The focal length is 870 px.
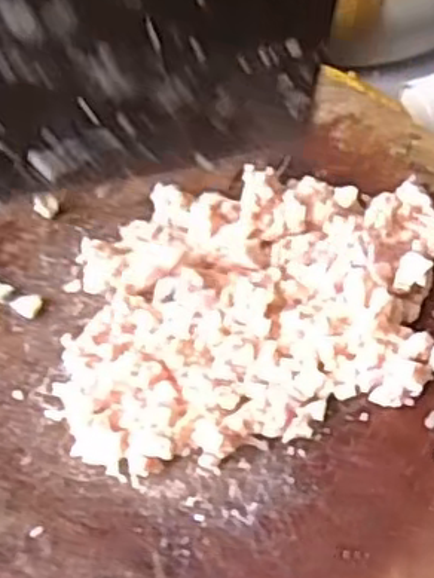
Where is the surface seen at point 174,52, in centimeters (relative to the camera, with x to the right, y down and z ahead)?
(-1.2, -6.8, 26.0)

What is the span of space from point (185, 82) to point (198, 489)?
0.138 meters

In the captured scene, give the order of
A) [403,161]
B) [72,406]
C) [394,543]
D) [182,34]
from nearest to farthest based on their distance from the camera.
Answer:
1. [182,34]
2. [394,543]
3. [72,406]
4. [403,161]

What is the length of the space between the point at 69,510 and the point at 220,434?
2.36 inches

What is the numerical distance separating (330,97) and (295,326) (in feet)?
0.453

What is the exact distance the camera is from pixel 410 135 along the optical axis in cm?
40.1

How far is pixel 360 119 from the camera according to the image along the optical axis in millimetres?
411

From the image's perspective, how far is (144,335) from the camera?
1.104 ft

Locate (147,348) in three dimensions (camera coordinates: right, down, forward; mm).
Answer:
(-26, 23, 329)

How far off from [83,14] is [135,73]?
0.025 m

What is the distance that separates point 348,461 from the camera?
30.8cm

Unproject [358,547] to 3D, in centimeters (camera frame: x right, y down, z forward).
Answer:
(4.8, 8.8, 28.9)

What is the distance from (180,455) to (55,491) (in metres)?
0.046

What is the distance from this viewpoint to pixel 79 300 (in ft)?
1.177

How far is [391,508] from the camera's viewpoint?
0.296 metres

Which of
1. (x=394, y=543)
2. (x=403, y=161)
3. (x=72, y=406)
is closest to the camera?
(x=394, y=543)

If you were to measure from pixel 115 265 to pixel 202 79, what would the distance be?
0.104 meters

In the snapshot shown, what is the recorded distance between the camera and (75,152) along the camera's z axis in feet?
0.910

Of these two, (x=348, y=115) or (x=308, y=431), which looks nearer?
(x=308, y=431)

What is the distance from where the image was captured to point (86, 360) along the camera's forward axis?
0.332 metres

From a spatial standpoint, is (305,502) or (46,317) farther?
(46,317)

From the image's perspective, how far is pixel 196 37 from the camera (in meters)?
0.257

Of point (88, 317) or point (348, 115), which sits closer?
point (88, 317)
